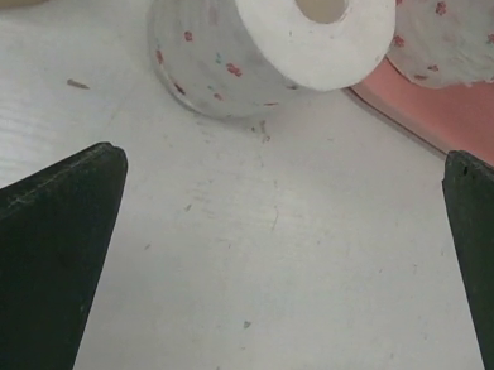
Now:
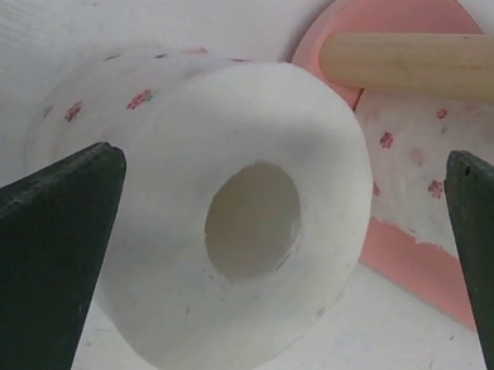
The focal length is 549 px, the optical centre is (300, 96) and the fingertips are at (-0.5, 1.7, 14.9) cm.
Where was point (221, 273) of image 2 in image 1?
[305, 15]
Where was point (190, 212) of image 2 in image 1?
out of view
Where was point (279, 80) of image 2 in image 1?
out of view
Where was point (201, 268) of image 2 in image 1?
[292, 5]
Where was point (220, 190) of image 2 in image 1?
out of view
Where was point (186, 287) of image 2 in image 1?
[285, 16]
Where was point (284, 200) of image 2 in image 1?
out of view
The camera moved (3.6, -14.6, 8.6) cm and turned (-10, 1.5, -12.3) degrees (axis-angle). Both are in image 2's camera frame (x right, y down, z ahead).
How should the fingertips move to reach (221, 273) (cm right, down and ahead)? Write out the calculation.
Match in image 1: (305, 15)
Lens distortion: small
Without the rotation = (305, 15) rotated by (10, -1.5, 12.3) degrees = (319, -84)
Shift in y = -84 − 273 = -357 px
Pixels from centre = -84 − 96 = -180 px
Depth = (focal length × move down − pixels from centre × move ahead) ÷ shift = (549 × (-14.6) − (-180) × 8.6) ÷ (-357) = (-8015.4 − (-1548)) ÷ (-357) = -6467.4 ÷ (-357) = 18.1 cm
Right of the camera = (x − centre x) × depth ÷ focal length = (221 − 300) × 18.1 ÷ 549 = -2.6 cm
Down from the camera = (y − centre y) × depth ÷ focal length = (273 − 96) × 18.1 ÷ 549 = 5.8 cm
From the fingertips = (right, down, depth) − fingertips = (-2.6, 5.8, 18.1) − (-0.5, 1.7, 14.9) = (-2.1, 4.1, 3.2) cm
Would the fingertips close on that exact spot? no
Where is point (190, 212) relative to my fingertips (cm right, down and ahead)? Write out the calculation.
Match in image 1: out of view, so can't triangulate
Depth by eye ≈ 17.0 cm
Right of the camera = (x − centre x) × depth ÷ focal length = (190 − 300) × 17.0 ÷ 549 = -3.4 cm
Down from the camera = (y − centre y) × depth ÷ focal length = (212 − 96) × 17.0 ÷ 549 = 3.6 cm
From the fingertips = (right, down, depth) − fingertips = (-3.4, 3.6, 17.0) − (-0.5, 1.7, 14.9) = (-2.9, 1.9, 2.1) cm
Would the fingertips close on that exact spot? no
